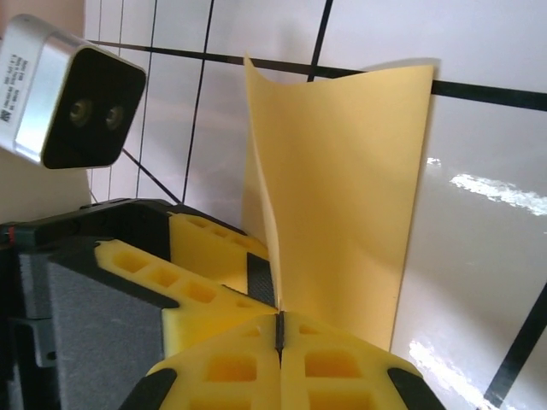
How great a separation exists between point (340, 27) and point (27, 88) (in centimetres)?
10.8

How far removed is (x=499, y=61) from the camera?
0.282 feet

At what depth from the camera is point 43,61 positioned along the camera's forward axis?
0.333 feet

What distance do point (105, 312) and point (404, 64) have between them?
0.373 ft

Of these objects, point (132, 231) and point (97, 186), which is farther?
point (97, 186)

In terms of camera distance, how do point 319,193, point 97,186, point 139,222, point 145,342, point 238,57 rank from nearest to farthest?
1. point 145,342
2. point 319,193
3. point 139,222
4. point 238,57
5. point 97,186

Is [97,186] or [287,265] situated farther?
[97,186]

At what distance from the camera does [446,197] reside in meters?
0.10

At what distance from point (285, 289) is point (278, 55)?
0.343 ft

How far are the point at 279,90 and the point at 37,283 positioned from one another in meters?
0.12

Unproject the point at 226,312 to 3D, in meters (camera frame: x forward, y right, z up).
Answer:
(0.096, -0.013, -0.030)

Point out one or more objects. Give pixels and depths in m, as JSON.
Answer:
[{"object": "paper", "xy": [350, 196], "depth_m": 0.123}]

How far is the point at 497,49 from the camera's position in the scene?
0.282 feet

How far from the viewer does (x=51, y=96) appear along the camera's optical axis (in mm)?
102

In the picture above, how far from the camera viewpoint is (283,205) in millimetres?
146

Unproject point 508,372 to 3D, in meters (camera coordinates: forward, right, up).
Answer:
(0.087, 0.061, -0.043)

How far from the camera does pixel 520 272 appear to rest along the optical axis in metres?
0.08

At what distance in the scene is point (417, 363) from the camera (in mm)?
106
